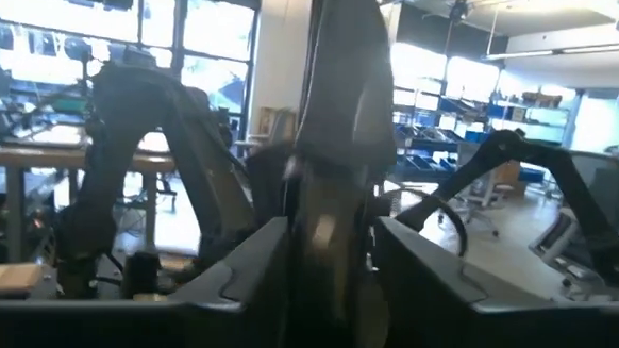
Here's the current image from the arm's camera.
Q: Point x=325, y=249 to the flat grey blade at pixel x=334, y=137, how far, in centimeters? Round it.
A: 4 cm.
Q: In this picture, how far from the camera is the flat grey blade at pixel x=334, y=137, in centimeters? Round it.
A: 11 cm.
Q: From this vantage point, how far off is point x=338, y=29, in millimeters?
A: 116 mm.
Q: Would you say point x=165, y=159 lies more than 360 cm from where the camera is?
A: No.
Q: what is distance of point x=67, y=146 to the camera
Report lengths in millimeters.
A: 1613 mm.
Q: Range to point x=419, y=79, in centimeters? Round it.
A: 509 cm.
